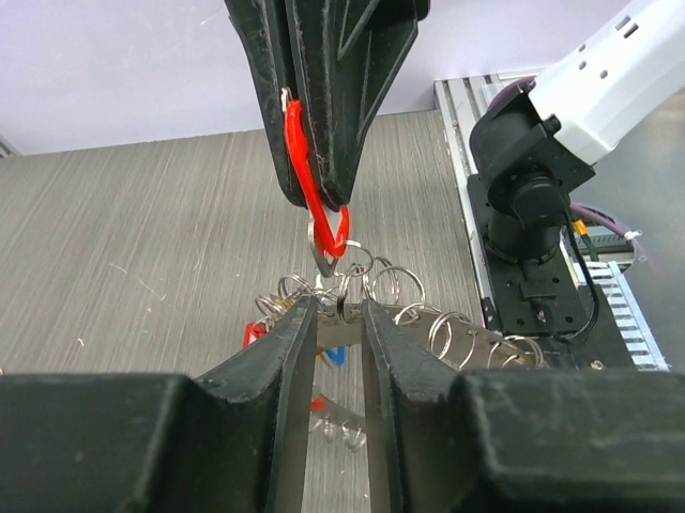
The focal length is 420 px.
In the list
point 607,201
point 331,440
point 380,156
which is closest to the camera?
point 331,440

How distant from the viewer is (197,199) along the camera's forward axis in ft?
1.732

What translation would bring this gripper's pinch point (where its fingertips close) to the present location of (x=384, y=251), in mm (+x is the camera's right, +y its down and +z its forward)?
(46, -24, 286)

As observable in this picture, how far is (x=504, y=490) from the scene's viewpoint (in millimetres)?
30

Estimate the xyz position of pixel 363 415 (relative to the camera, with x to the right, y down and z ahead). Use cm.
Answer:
(1.7, 12.6, 33.5)

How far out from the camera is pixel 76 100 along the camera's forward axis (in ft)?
2.094

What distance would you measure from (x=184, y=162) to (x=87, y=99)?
213 mm

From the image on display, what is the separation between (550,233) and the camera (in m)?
0.356

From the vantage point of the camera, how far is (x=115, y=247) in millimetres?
496

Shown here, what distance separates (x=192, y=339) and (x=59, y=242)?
256 mm

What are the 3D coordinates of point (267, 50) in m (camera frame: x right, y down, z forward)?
(-0.019, -0.052, 0.105)

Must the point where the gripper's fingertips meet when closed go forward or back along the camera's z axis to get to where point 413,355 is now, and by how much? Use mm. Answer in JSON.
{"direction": "back", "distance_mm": 58}

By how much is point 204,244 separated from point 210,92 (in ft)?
0.919

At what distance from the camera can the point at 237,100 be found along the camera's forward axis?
0.638 metres

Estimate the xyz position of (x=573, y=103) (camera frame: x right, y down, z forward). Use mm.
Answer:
(150, -101, 271)

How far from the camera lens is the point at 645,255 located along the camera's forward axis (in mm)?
386

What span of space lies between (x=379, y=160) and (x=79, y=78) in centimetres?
46.4

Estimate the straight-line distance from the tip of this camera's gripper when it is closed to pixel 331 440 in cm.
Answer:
21.9

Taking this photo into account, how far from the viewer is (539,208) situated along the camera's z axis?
0.306m

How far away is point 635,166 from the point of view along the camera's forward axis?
0.456 meters

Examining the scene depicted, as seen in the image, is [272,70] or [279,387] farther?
[272,70]

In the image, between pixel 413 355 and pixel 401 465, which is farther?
pixel 413 355

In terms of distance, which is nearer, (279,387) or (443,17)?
(279,387)

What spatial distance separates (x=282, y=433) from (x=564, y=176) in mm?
299

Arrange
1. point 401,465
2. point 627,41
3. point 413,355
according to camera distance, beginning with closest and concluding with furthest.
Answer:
point 401,465, point 413,355, point 627,41

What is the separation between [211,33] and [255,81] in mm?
540

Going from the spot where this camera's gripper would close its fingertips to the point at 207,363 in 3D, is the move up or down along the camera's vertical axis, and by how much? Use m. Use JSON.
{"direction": "down", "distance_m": 0.080}
